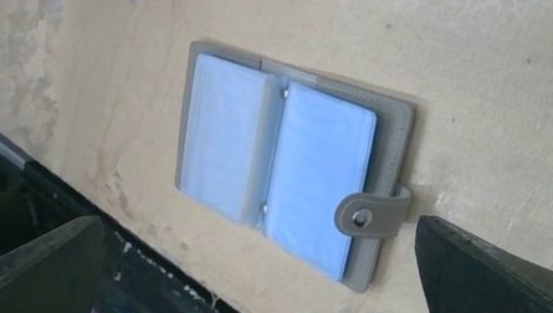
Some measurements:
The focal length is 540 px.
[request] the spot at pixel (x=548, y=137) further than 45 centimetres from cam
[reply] nope
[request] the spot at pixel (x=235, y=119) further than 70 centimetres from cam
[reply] nope
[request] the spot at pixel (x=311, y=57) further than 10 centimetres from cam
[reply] yep
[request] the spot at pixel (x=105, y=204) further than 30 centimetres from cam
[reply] yep
